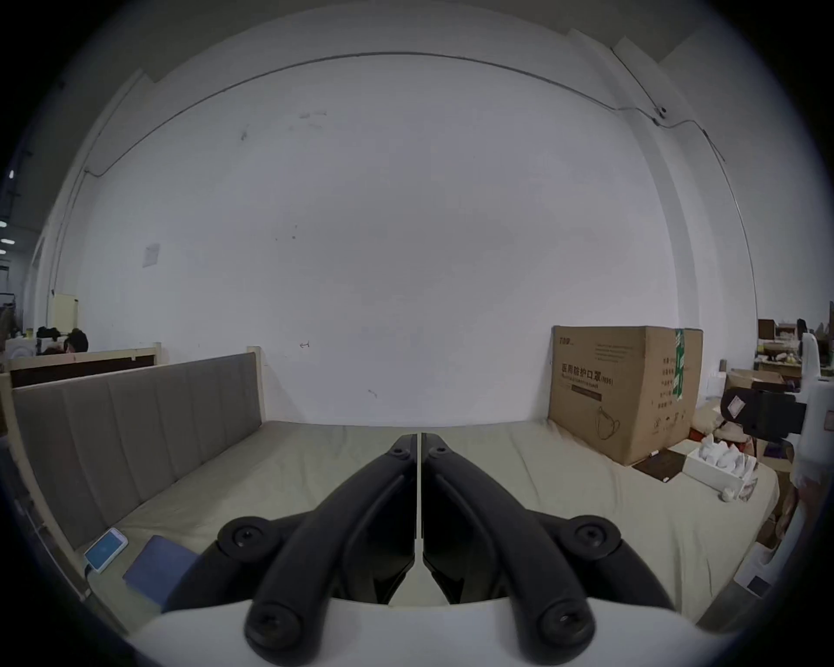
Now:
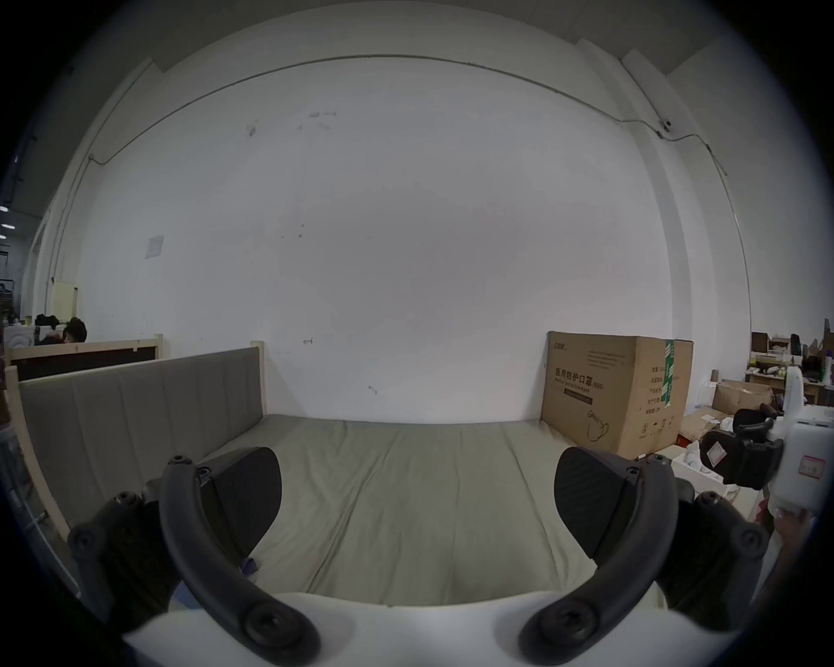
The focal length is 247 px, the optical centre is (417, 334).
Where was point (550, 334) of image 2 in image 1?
[555, 328]
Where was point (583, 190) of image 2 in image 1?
[582, 181]
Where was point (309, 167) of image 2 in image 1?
[302, 169]
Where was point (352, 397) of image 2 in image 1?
[352, 401]
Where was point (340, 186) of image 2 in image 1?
[333, 186]
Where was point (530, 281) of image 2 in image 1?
[531, 275]
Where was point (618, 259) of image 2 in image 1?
[621, 250]
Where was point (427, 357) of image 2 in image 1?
[427, 357]
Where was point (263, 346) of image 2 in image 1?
[260, 351]
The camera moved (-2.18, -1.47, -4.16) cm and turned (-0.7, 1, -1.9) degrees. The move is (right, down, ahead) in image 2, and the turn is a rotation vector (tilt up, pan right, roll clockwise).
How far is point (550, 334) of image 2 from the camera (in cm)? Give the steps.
Same point in image 1: (555, 328)
Lens distortion: too large to triangulate
Estimated depth ≈ 122.8 cm
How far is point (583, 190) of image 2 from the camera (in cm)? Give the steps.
Same point in image 1: (582, 181)
Lens distortion: too large to triangulate
Estimated depth ≈ 123.6 cm
